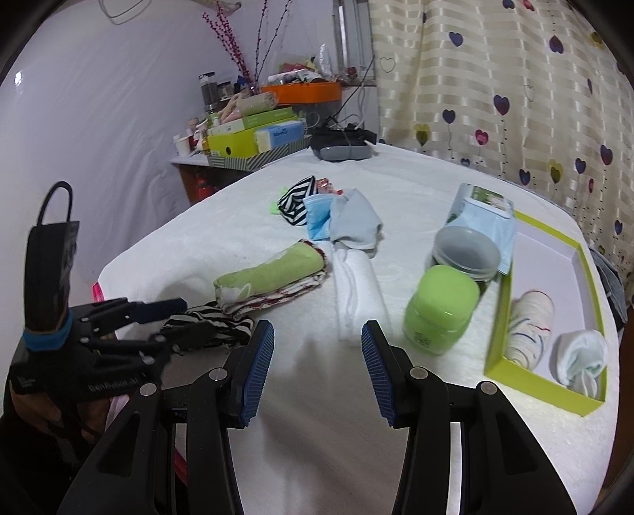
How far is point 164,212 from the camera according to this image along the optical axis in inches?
40.71

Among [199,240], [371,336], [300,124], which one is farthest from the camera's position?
[300,124]

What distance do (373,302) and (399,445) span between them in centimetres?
12.0

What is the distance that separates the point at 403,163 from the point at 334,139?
171 mm

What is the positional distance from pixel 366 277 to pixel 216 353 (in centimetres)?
15.3

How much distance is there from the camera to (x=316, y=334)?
20.8 cm

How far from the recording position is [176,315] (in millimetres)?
183

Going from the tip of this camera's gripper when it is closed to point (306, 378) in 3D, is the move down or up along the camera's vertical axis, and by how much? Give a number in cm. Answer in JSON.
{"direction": "down", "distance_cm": 5.2}

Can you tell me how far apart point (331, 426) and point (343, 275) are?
0.129m

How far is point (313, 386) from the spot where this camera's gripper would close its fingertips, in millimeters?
71

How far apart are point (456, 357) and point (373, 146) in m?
0.606

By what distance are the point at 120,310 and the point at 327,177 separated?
0.419 m

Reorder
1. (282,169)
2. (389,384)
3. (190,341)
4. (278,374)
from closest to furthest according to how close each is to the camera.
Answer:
1. (389,384)
2. (190,341)
3. (278,374)
4. (282,169)

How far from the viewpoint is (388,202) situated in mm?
371

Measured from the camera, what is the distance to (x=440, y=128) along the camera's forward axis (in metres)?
0.581

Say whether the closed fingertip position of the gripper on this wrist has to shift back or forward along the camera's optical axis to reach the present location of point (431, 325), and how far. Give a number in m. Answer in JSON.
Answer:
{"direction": "forward", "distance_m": 0.030}

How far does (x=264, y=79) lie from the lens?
75.8 cm

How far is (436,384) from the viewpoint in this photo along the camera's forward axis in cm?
6.7

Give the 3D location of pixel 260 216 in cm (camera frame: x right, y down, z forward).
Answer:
(-8.5, -7.6, 36.9)

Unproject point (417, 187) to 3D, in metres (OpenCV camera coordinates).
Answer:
(0.189, -0.145, 0.411)

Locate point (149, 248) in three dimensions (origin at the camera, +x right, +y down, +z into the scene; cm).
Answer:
(-27.8, -2.8, 34.0)

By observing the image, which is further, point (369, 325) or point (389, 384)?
point (369, 325)

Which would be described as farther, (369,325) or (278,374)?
(278,374)

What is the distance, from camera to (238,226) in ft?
1.165

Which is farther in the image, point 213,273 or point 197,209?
point 197,209

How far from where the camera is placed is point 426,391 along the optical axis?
6.5 centimetres

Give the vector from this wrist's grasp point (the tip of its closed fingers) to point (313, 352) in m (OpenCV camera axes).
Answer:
(-0.003, 0.036, 0.065)
